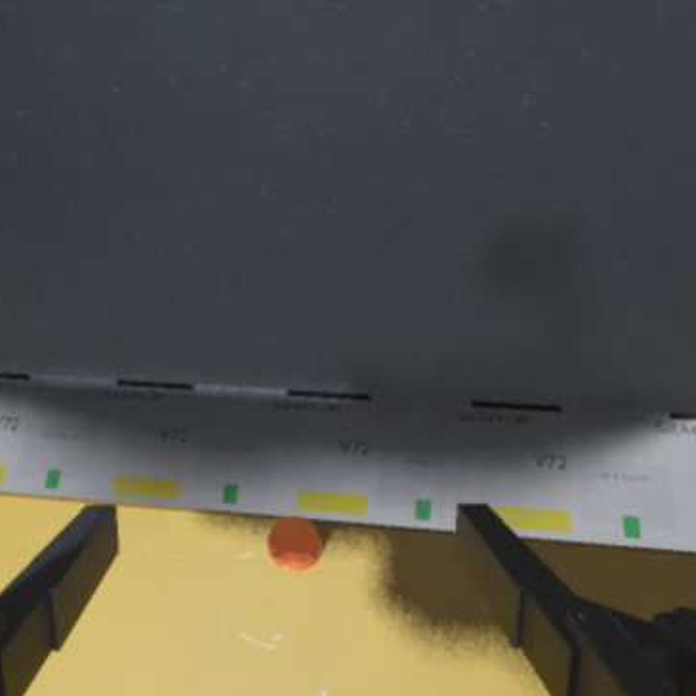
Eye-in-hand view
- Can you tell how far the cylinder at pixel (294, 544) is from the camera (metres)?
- That's 0.190 metres.
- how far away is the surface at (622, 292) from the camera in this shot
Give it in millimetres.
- Looks like 598 millimetres.
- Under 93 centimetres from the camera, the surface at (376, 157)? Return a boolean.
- True
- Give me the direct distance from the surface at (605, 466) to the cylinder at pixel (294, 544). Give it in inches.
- My estimate is 33.0 inches.
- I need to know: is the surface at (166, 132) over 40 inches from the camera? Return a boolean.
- False
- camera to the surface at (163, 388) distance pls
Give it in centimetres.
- Somewhere near 94.8 centimetres.
